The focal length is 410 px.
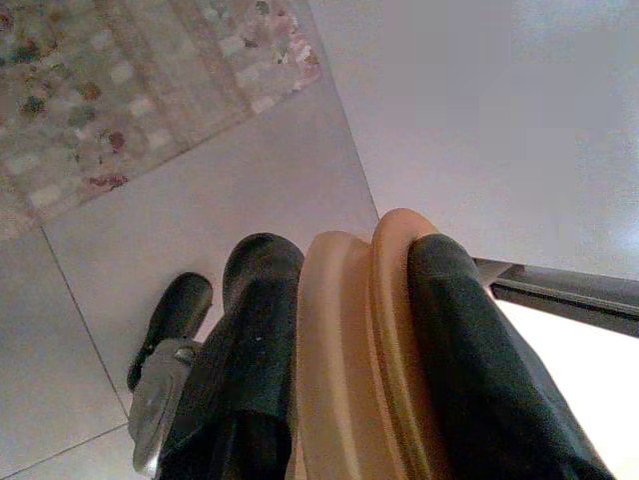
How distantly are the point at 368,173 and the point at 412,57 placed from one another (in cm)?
25.3

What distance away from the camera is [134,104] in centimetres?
58.5

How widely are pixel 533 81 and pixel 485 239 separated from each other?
17.7 cm

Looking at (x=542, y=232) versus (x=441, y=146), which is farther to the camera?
(x=441, y=146)

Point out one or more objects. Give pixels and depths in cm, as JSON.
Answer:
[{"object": "patterned mat", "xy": [130, 91], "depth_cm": 58.2}, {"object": "orange-lidded container", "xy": [365, 339], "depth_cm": 6.9}]

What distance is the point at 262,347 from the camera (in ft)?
0.21

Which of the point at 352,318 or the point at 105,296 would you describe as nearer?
the point at 352,318

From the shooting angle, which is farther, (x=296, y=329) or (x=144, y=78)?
(x=144, y=78)

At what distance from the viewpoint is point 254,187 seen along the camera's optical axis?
2.074 feet

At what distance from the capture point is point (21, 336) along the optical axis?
572 mm

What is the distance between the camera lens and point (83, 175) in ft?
1.89

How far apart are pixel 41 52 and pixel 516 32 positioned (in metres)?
0.60

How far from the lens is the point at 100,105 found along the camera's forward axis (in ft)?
1.89

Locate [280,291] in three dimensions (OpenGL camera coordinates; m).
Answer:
(-0.008, -0.009, -0.073)

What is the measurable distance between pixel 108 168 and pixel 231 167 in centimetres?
17.5

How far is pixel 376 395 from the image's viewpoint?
0.207 ft

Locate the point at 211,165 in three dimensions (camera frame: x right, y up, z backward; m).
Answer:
(-0.172, 0.115, -0.616)

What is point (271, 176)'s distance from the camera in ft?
2.09
